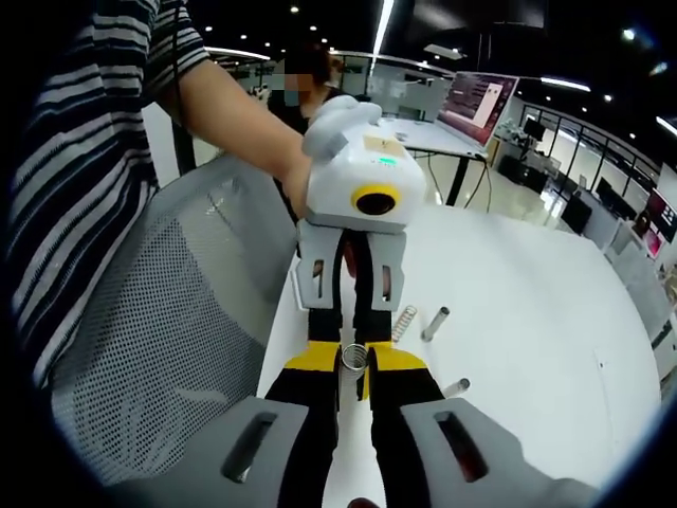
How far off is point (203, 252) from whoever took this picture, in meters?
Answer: 0.214 m.
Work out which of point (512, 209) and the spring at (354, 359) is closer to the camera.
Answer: the spring at (354, 359)
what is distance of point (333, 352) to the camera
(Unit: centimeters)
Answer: Looks like 10.2 cm.
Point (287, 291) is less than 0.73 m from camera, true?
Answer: yes
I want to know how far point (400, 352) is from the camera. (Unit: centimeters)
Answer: That's 9.9 cm.
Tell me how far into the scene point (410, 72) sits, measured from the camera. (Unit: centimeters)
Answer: Estimated at 380.1 cm.
